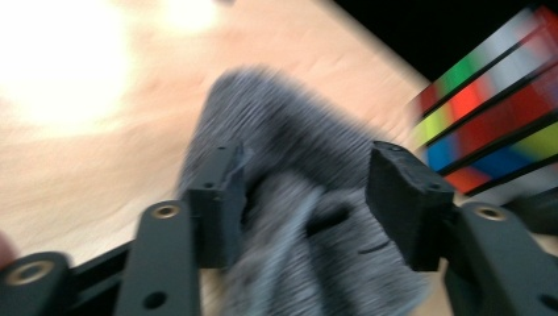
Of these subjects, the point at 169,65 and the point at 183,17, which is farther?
the point at 183,17

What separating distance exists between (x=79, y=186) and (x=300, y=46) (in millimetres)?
352

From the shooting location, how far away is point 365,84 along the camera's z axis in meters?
0.433

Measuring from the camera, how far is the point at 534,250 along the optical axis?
0.186ft

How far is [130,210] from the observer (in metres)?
0.166

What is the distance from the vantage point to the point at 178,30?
0.315 meters

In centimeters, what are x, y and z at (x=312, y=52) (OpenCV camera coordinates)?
(5.1, -16.0, 43.2)

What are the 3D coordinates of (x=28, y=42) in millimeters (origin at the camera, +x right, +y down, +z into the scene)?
(-190, -88, 216)

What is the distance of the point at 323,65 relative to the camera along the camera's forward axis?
1.360 feet

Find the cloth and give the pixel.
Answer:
(290, 198)

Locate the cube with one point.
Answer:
[492, 124]

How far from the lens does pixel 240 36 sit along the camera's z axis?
1.209 feet

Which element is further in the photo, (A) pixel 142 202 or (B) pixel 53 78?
(B) pixel 53 78

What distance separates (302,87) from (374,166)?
0.858 feet

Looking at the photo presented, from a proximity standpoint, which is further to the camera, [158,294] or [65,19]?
[65,19]

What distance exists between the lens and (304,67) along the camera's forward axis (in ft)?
1.262

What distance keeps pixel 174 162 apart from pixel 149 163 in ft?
0.053

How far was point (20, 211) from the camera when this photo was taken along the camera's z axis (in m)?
0.143
